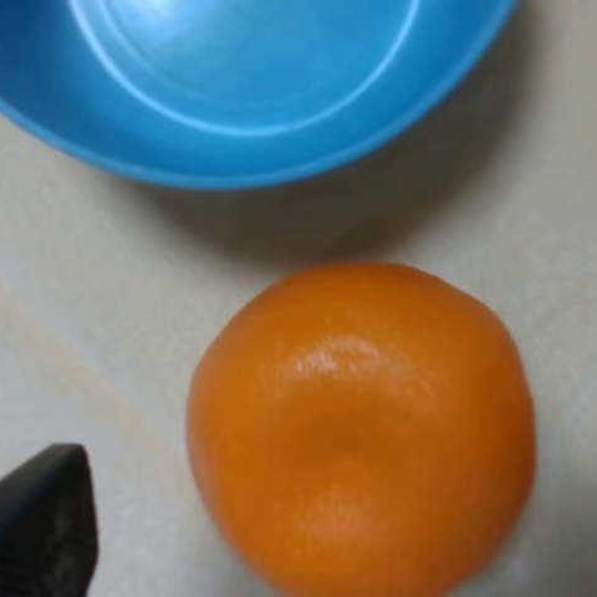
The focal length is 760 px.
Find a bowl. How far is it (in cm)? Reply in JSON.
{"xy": [241, 75], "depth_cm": 18.4}
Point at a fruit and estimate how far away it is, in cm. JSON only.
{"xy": [360, 423], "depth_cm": 14.6}
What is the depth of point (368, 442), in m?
0.15
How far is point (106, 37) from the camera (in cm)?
18.3
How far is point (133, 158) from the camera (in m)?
0.15
